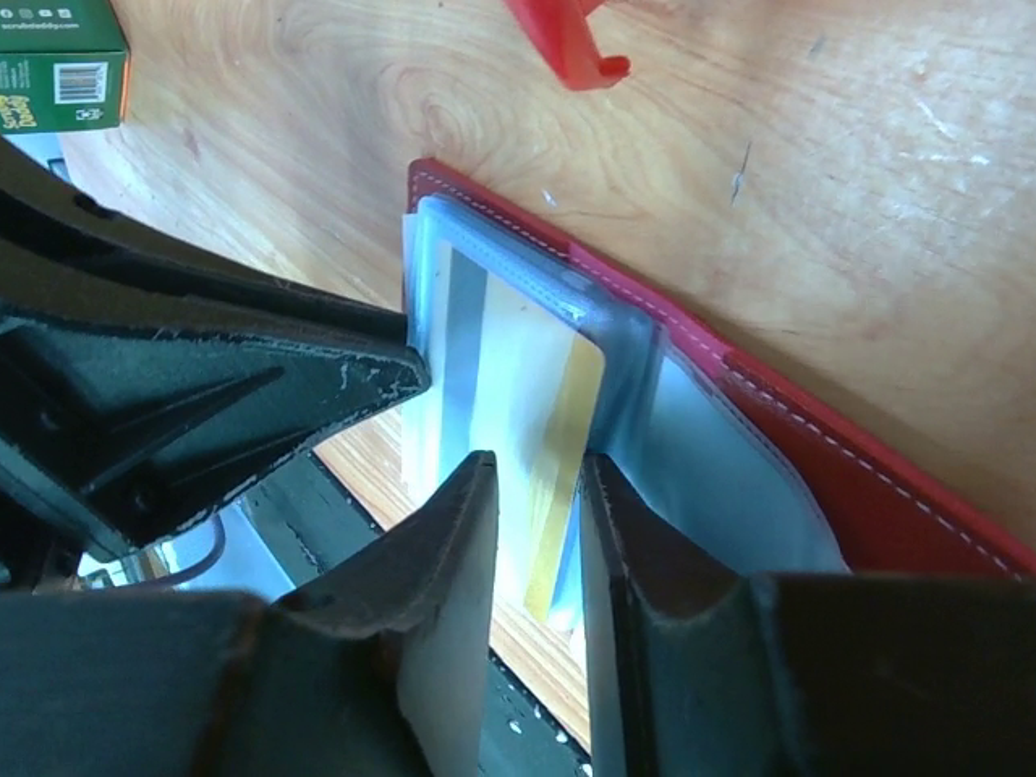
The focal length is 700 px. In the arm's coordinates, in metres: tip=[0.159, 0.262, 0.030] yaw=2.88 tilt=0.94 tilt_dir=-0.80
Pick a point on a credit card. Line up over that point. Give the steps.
Credit card: at (512, 365)
Spot straight below the gripper: (541, 453)
Error right in the picture: about -0.010 m
Error up in the picture: about 0.019 m
Picture right, in the arm's axes = (cos(yaw), sin(yaw)) = (cos(2.88), sin(2.88)) = (-0.966, 0.259)
Picture up, in the arm's axes = (-sin(yaw), cos(yaw)) = (-0.259, -0.966)
Move = error right * picture right + error up * picture up = -0.010 * (-0.966, 0.259) + 0.019 * (-0.259, -0.966) = (0.005, -0.021) m
New position = tip + move = (0.159, 0.262) + (0.005, -0.021) = (0.164, 0.241) m
Distance to move = sqrt(0.005^2 + (-0.021)^2) = 0.022 m
Lined up before moving (within 0.02 m)? 0.022 >= 0.02, so no
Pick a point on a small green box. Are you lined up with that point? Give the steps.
Small green box: at (31, 62)
Spot straight below the gripper: (541, 453)
Error right in the picture: about -0.316 m
Error up in the picture: about 0.080 m
Picture right, in the arm's axes = (cos(yaw), sin(yaw)) = (cos(2.88), sin(2.88)) = (-0.966, 0.259)
Picture up, in the arm's axes = (-sin(yaw), cos(yaw)) = (-0.259, -0.966)
Move = error right * picture right + error up * picture up = -0.316 * (-0.966, 0.259) + 0.080 * (-0.259, -0.966) = (0.285, -0.159) m
New position = tip + move = (0.159, 0.262) + (0.285, -0.159) = (0.444, 0.103) m
Distance to move = sqrt(0.285^2 + (-0.159)^2) = 0.326 m
Lined up (within 0.02 m)? 0.326 >= 0.02, so no
